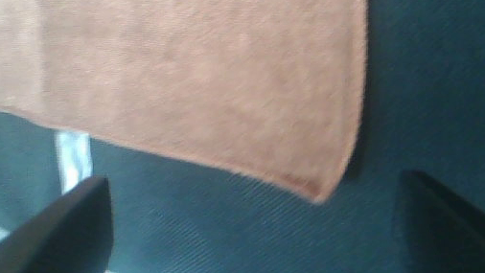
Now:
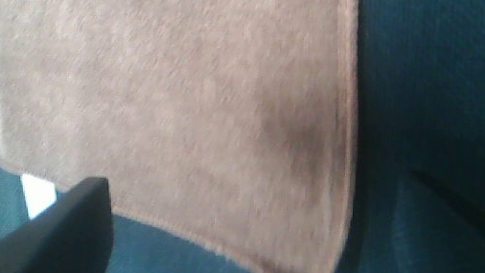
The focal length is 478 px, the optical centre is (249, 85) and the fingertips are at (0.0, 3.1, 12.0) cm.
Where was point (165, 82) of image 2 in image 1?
[203, 39]
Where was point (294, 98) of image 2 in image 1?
[316, 42]
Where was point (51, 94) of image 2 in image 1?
[93, 56]
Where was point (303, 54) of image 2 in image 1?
[324, 7]
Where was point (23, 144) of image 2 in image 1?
[62, 102]
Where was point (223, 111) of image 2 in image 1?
[255, 59]
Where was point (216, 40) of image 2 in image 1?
[251, 2]
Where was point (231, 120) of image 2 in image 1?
[261, 65]
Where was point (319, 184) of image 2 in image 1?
[333, 109]
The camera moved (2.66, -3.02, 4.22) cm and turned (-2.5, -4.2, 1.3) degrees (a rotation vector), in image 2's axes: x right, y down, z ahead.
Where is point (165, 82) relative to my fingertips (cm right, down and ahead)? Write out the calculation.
Match in image 1: (203, 39)
Lens distortion: small
Corrected for the turn = (203, 39) rotated by (2.5, 4.2, -1.3) degrees = (237, 19)
Disparity in x = 237 - 165 = 72 px
Pixels from centre = 237 - 249 = -12 px
Depth = (focal length * move right - pixels from centre * move ahead) / disparity = (478 * 2.66 - (-12) * 4.22) / 72 = (1271.48 - (-50.64)) / 72 = 1322.12 / 72 = 18.4 cm
Right of the camera = (x - centre x) * depth / focal length = (165 - 249) * 18.4 / 478 = -3.2 cm
Down from the camera = (y - centre y) * depth / focal length = (82 - 85) * 18.4 / 478 = -0.1 cm
From the fingertips = (right, down, depth) - fingertips = (-3.2, -0.1, 18.4) - (0.0, 3.1, 12.0) = (-3.2, -3.2, 6.4) cm
Between the fingers? no
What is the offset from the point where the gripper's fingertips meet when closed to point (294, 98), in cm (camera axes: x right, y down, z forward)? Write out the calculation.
Match in image 1: (316, 42)
Lens distortion: small
Corrected for the turn = (316, 42) rotated by (2.5, 4.2, -1.3) degrees = (351, 18)
Disparity in y = 18 - 98 = -80 px
Pixels from centre = 18 - 85 = -67 px
Depth = (focal length * move down - pixels from centre * move ahead) / disparity = (478 * (-3.02) - (-67) * 4.22) / (-80) = (-1443.56 - (-282.74)) / (-80) = -1160.82 / (-80) = 14.5 cm
Right of the camera = (x - centre x) * depth / focal length = (294 - 249) * 14.5 / 478 = 1.4 cm
Down from the camera = (y - centre y) * depth / focal length = (98 - 85) * 14.5 / 478 = 0.4 cm
From the fingertips = (right, down, depth) - fingertips = (1.4, 0.4, 14.5) - (0.0, 3.1, 12.0) = (1.4, -2.7, 2.5) cm
Between the fingers? no
